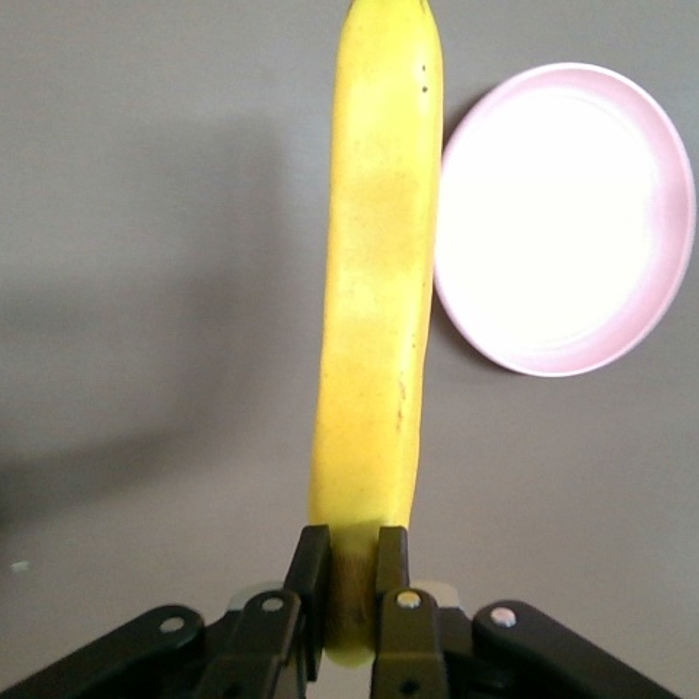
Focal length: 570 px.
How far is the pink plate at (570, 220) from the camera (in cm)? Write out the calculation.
Physical span ≈ 19.6 cm
Edges: (555, 376), (578, 64)
Span in the image = √((578 − 555)² + (376 − 64)²) = 313 px
Distance from the camera = focal length × physical span ÷ span in the image = 570 × 19.6 ÷ 313 = 35.7 cm
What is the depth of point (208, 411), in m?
0.338
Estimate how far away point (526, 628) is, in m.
0.105
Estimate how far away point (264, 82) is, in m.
0.310
